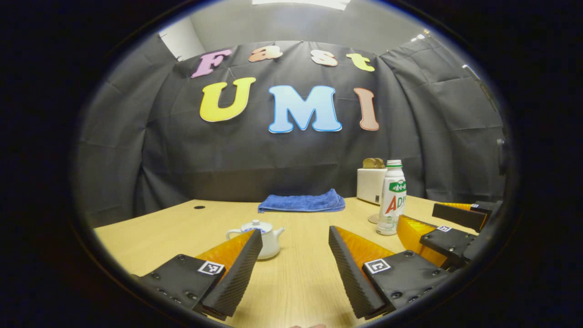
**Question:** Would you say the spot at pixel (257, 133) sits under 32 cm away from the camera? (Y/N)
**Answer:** N

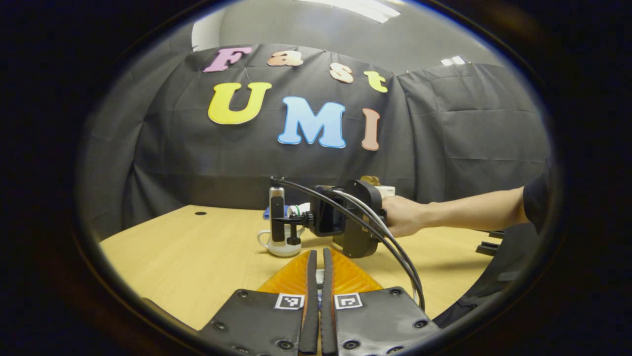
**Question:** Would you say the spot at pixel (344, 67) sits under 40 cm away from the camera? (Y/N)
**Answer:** N

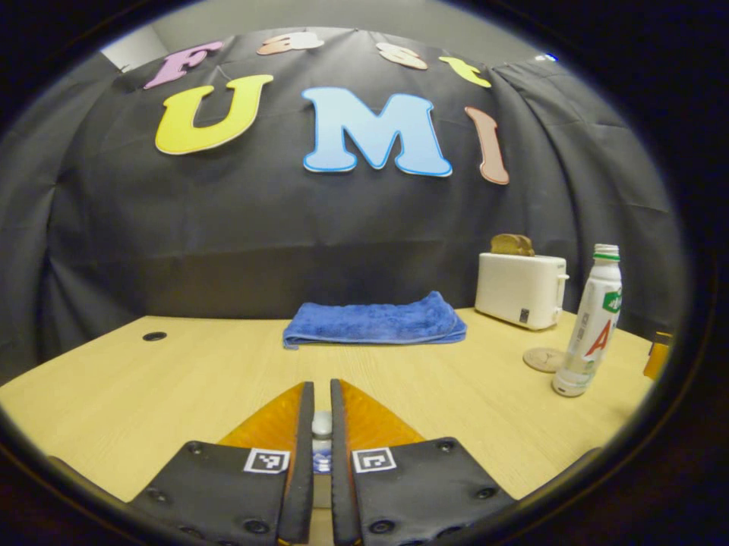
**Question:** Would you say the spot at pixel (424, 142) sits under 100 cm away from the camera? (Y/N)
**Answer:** Y

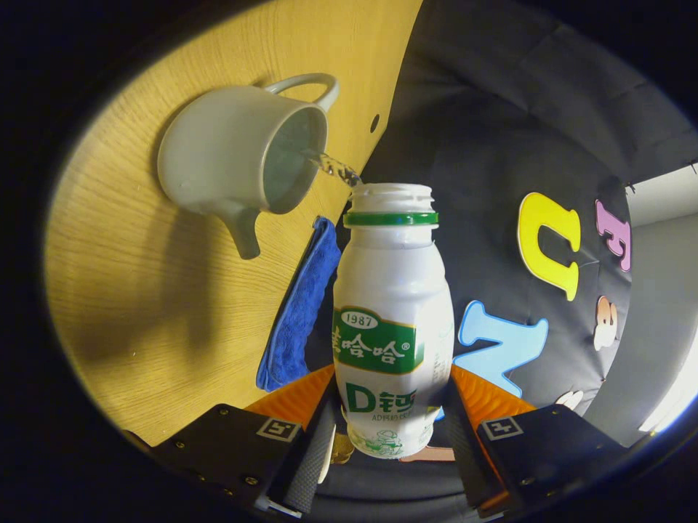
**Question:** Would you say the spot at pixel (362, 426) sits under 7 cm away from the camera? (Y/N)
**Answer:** N

